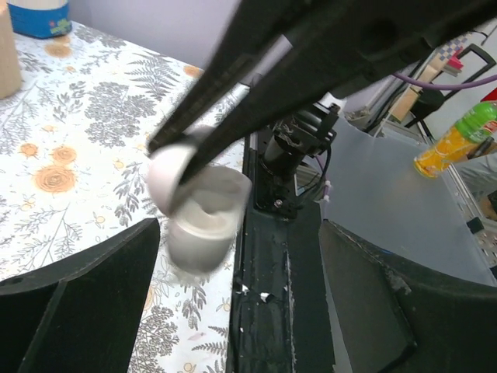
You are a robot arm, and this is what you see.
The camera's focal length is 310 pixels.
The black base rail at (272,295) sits 256 millimeters from the gripper's fingertips.
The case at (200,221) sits 46 millimeters from the gripper's fingertips.
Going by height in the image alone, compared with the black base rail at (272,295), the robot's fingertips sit higher.
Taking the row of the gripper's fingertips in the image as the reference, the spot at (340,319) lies below it.
